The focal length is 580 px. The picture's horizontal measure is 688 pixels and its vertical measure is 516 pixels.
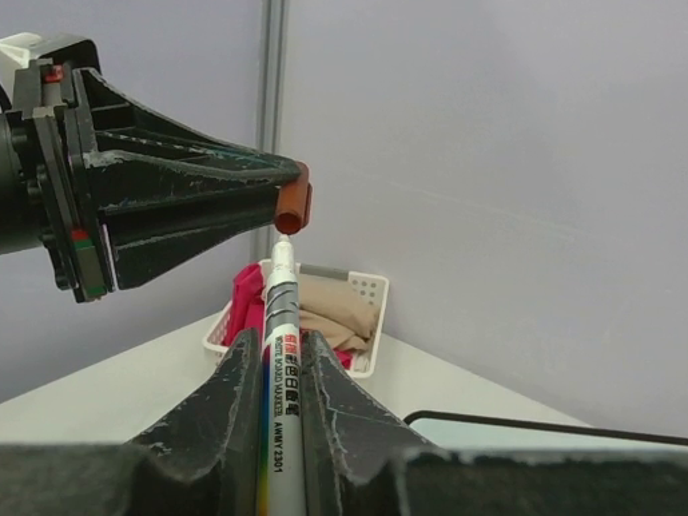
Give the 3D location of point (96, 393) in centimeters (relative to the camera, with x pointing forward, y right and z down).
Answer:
(69.6, -31.2, 17.1)

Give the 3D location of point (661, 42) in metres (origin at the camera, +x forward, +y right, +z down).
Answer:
(0.647, 0.332, -0.227)

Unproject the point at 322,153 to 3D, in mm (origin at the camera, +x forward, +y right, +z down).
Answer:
(928, -37, -167)

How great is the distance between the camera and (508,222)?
30.84 inches

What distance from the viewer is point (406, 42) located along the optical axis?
80.6 centimetres

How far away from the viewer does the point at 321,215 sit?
95.8 cm

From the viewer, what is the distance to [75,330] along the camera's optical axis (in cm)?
77.5

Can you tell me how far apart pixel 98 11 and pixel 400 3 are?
392mm

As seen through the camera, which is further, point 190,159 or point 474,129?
point 474,129

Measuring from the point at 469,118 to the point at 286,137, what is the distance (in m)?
0.316

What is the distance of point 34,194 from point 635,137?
65.6cm

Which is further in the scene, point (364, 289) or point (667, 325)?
point (364, 289)

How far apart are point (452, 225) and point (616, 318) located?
237 mm

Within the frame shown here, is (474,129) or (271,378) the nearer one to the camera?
(271,378)

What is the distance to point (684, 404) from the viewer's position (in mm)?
711

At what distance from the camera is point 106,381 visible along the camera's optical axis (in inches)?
28.42

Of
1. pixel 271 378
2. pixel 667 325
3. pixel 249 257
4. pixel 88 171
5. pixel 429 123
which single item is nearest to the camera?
pixel 271 378

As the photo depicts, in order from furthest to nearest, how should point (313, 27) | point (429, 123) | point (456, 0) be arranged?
point (313, 27) → point (429, 123) → point (456, 0)

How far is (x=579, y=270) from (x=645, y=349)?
0.390 ft

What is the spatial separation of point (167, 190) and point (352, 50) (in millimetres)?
705

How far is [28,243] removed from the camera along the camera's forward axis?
22.7cm

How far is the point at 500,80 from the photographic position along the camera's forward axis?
0.748m

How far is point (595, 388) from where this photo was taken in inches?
30.20
